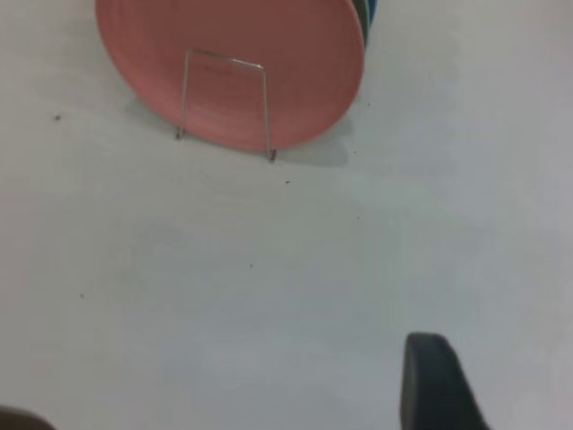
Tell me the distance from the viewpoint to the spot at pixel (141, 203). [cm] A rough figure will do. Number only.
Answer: 49
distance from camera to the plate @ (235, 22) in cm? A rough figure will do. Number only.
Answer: 49
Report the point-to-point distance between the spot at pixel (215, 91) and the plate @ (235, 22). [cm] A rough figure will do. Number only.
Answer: 6
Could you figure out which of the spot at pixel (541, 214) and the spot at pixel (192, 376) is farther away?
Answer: spot at pixel (541, 214)
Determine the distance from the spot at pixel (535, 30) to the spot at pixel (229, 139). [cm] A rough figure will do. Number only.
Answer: 36
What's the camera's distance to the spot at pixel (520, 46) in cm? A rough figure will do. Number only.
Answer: 64
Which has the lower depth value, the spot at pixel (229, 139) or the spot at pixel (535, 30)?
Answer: spot at pixel (229, 139)
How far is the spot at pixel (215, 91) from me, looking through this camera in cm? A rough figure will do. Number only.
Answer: 53
